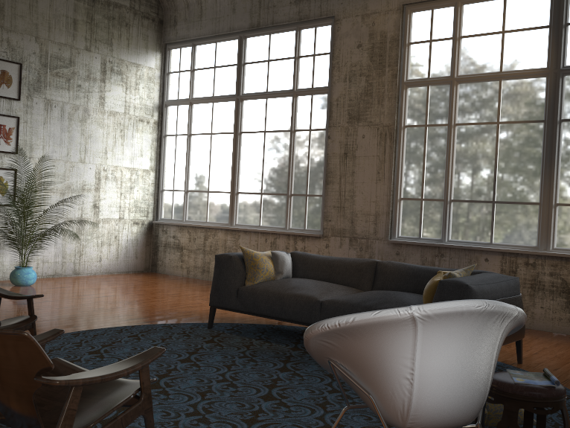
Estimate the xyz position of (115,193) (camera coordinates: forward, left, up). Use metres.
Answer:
(11.75, 3.04, 0.36)

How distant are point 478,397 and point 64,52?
984cm

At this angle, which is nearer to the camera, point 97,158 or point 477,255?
point 477,255

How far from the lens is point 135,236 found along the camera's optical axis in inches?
479

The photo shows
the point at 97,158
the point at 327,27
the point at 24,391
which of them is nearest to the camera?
the point at 24,391

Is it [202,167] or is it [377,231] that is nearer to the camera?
[377,231]

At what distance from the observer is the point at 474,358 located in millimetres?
2601

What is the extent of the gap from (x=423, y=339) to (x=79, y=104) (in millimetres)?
9696

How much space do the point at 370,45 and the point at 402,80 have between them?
0.77 m

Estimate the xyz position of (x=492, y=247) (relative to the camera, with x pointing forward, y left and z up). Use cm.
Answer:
(867, -271, -44)

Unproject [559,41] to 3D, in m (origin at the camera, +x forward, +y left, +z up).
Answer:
(8.25, -3.39, 2.13)

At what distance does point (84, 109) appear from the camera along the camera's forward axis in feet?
36.5

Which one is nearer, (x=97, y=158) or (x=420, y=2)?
(x=420, y=2)

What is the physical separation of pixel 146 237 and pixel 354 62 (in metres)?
5.18

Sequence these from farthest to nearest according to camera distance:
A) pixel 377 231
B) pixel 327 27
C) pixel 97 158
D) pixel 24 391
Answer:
pixel 97 158
pixel 327 27
pixel 377 231
pixel 24 391

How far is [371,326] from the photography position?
253 cm

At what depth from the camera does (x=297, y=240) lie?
10.5 meters

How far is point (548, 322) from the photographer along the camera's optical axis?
8205 millimetres

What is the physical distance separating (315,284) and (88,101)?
6380mm

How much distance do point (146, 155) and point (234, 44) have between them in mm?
2647

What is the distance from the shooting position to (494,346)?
8.76 ft

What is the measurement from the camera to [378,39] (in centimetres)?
972

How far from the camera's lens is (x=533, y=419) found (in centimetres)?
422
